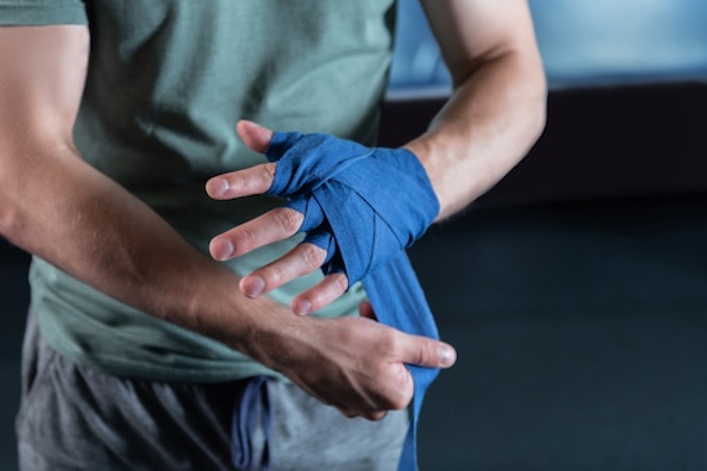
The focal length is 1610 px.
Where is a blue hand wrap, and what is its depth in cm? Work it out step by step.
Pixel: (352, 199)
Opposite edges: (267, 148), (419, 235)
Apparent size = sqrt((419 - 267)**2 + (235 - 148)**2) = 175 px
Real size ~ 14.5 cm
Depth = focal length * real size / apparent size = 1610 * 14.5 / 175 = 133.4 cm
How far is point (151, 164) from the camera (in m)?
1.489
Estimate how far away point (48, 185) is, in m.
1.350
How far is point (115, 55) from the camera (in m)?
1.444
